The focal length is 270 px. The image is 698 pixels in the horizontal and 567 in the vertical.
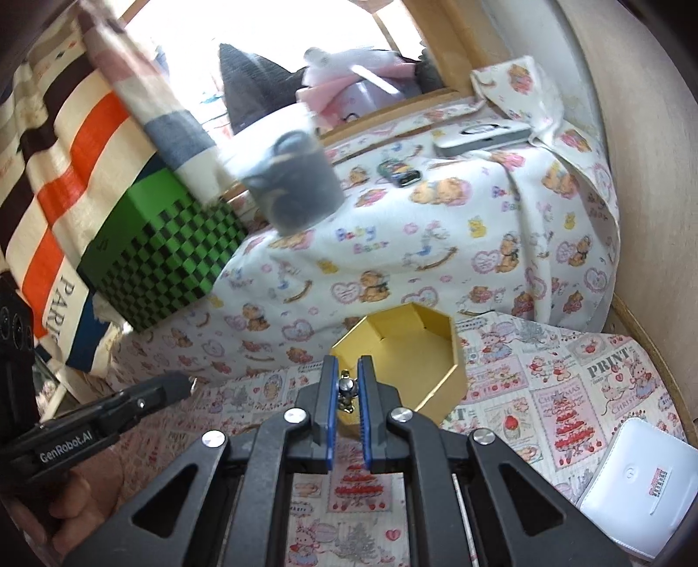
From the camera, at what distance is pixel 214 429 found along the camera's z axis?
282mm

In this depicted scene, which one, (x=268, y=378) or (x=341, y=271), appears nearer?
(x=341, y=271)

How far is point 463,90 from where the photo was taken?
0.796 ft

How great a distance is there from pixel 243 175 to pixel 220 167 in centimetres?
6.4

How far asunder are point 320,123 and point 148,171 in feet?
0.825

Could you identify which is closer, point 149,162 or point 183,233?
point 183,233

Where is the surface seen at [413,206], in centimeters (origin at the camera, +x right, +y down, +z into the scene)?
(5.0, -6.6, 19.0)

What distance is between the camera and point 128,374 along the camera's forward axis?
1.304 ft

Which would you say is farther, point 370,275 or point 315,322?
point 315,322

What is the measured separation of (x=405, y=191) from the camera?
194 mm

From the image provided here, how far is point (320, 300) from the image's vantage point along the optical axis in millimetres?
258

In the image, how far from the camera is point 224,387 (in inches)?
13.37

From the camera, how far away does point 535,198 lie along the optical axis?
16.4cm

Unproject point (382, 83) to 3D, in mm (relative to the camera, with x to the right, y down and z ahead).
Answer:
(50, -302, 294)

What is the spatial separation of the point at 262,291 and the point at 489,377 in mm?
224

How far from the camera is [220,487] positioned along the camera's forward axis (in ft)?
0.165

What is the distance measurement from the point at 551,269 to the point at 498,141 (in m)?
0.135

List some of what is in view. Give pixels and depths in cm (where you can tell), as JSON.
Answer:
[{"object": "green checkered box", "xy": [161, 262], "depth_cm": 20.9}, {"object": "small metal charm", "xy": [347, 389], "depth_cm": 10.9}, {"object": "white pouch", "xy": [632, 493]}, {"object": "small dark gadget", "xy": [399, 172], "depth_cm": 20.7}, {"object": "open yellow hexagonal box", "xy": [419, 349], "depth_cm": 24.8}]
